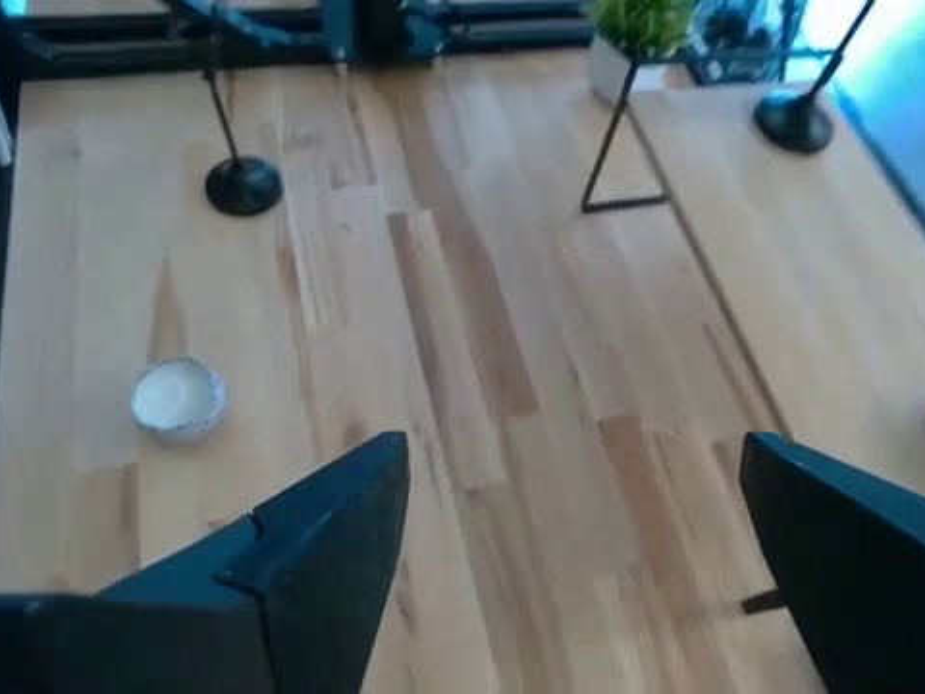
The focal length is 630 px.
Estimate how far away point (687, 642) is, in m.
0.46
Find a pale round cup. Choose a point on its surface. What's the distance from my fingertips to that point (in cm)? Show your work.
Where the fingertips would meet: at (588, 453), depth ≈ 10.9 cm
Pale round cup: at (180, 386), depth ≈ 46.4 cm
Ahead = object depth − fingertip depth = 46.4 − 10.9 = 35.5 cm
Right of the fingertips ≈ -27.1 cm
Down from the fingertips ≈ 1.1 cm
Total distance = √(ahead² + right² + down²) = √(35.5² + (-27.1)² + 1.1²) = 44.7 cm
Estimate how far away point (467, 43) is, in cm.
72.8
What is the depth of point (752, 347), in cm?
41.8
